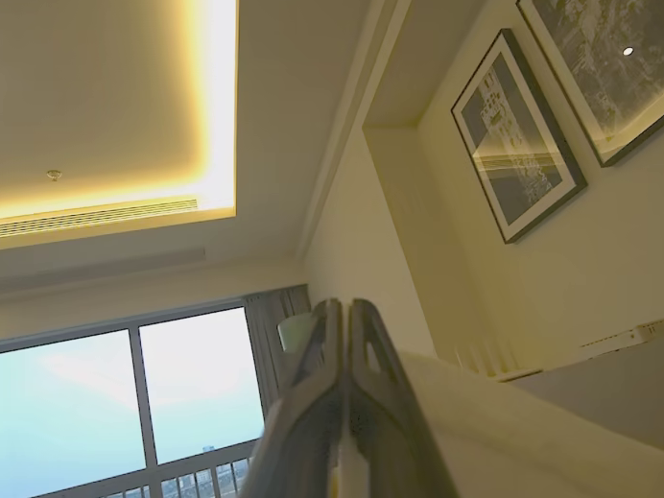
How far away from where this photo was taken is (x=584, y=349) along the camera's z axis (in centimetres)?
124.1

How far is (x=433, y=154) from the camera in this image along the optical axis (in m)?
2.07

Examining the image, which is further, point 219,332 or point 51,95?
point 219,332

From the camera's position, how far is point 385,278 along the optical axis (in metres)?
2.16

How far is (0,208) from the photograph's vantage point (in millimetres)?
2765

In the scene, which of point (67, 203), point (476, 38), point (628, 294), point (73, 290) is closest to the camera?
point (628, 294)

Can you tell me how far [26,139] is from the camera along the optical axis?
2.32 m

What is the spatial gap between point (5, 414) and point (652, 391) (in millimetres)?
3961

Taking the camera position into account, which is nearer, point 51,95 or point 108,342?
point 51,95

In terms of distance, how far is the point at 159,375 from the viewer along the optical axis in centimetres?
361.0

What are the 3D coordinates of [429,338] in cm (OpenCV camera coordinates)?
(38.0, 34.8, 180.6)

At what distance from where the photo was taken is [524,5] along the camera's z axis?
1396 mm

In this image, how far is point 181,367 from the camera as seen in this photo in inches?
144.05

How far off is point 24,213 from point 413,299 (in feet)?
8.03

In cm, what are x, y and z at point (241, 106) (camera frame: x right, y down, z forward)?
(-41.8, -65.7, 221.7)

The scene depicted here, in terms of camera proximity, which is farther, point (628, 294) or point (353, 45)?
point (353, 45)

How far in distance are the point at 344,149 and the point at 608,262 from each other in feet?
4.83

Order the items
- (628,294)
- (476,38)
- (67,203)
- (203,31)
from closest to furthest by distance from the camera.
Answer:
1. (628,294)
2. (476,38)
3. (203,31)
4. (67,203)

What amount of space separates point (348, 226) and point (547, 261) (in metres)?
1.26

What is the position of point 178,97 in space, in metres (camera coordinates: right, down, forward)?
(-0.742, -0.736, 2.327)

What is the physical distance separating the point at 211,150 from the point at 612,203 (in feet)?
7.09

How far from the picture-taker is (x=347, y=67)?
2132mm

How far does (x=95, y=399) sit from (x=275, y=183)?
85.29 inches
